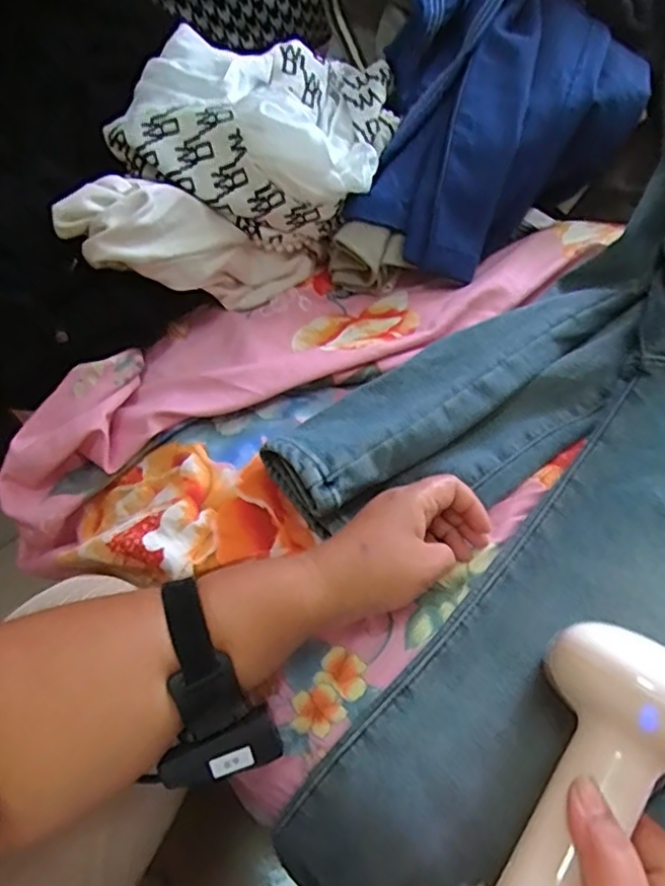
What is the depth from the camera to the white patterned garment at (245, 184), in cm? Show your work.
Opposite edges: (53, 226), (388, 69)
Real size across the line of sight ≈ 33.7 cm
Apparent size = √((388 − 53)² + (226 − 69)²) = 370 px
Focal length ≈ 630 px
Distance from the camera = focal length × real size / apparent size = 630 × 33.7 / 370 = 57.4 cm
